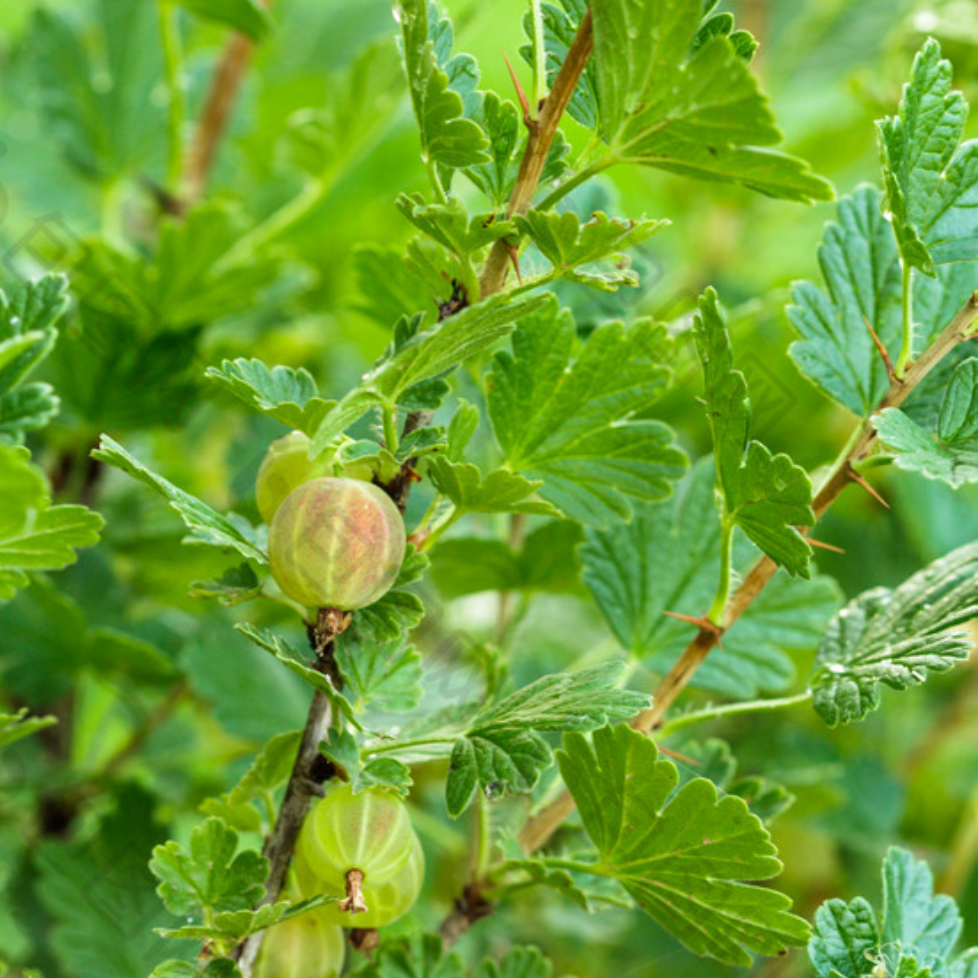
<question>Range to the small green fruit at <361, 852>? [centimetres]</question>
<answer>27.4</answer>
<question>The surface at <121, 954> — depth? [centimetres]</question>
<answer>34.9</answer>
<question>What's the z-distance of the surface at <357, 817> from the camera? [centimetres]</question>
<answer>27.4</answer>
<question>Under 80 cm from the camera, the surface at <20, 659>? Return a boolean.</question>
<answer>True</answer>
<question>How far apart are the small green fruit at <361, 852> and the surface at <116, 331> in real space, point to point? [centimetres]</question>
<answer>13.4</answer>
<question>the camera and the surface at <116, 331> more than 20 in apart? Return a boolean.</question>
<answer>False</answer>
